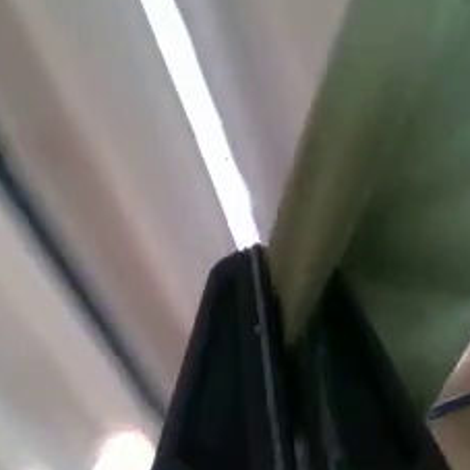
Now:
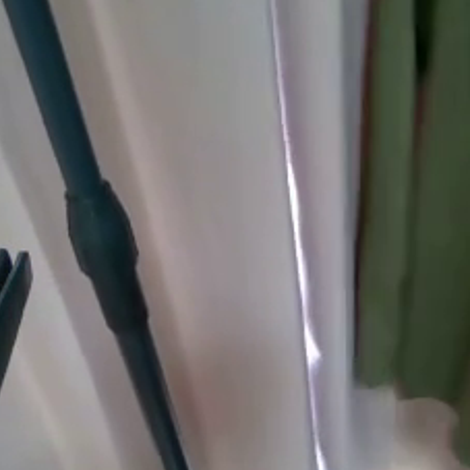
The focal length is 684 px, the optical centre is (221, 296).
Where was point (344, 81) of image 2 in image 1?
out of view
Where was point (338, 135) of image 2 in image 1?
out of view
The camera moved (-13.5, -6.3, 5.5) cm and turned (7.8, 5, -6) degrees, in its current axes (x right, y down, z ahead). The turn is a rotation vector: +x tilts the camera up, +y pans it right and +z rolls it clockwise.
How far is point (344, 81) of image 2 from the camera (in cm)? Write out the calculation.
Match in image 1: out of view, so can't triangulate
Depth by eye: about 49.4 cm
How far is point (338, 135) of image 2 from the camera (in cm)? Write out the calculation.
Match in image 1: out of view, so can't triangulate
Depth by eye: about 51.6 cm
